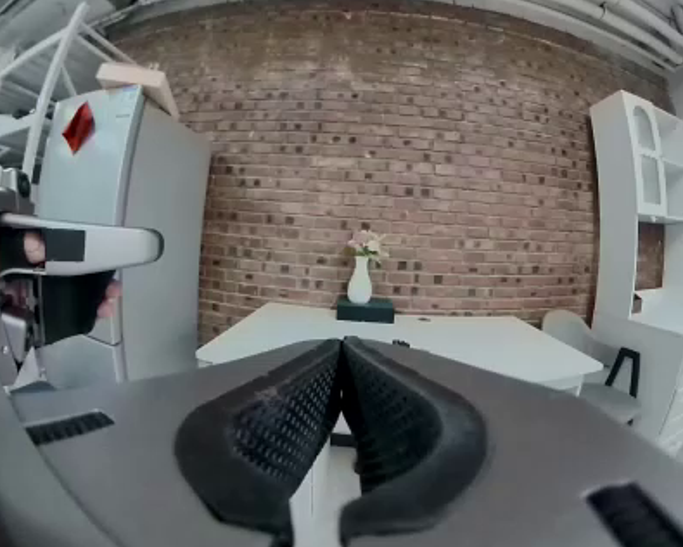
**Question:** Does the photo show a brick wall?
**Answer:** yes

